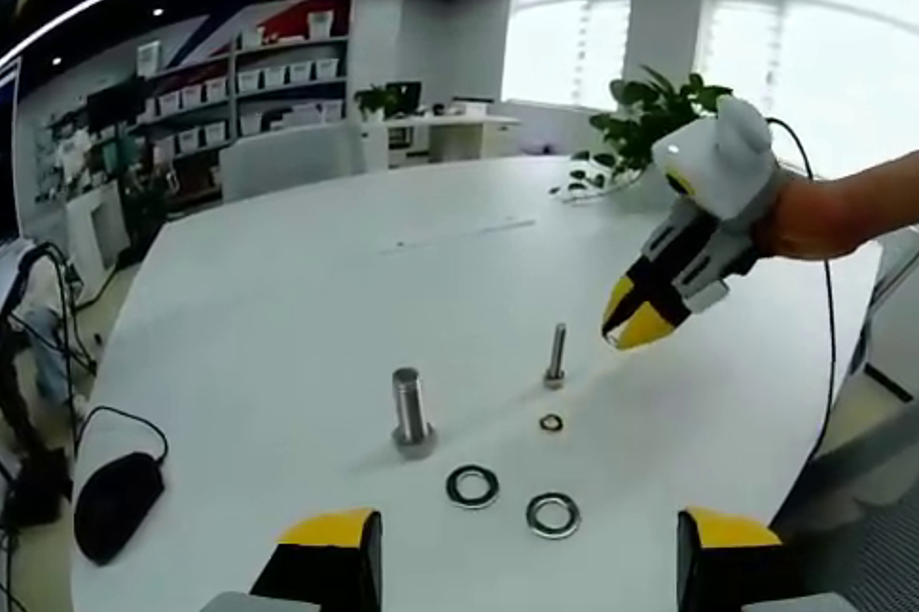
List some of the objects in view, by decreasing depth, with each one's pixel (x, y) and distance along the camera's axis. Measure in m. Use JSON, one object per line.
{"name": "white storage bin", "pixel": [332, 110], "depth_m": 3.656}
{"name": "white storage bin", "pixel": [321, 23], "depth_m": 3.068}
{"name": "white storage bin", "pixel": [247, 80], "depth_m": 2.914}
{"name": "green potted plant", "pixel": [376, 103], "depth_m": 2.613}
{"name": "grey office chair", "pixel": [270, 162], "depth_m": 0.870}
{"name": "green potted plant", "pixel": [648, 110], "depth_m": 0.812}
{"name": "small metal bolt", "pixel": [554, 376], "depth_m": 0.356}
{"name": "large metal bolt", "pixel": [414, 436], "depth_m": 0.273}

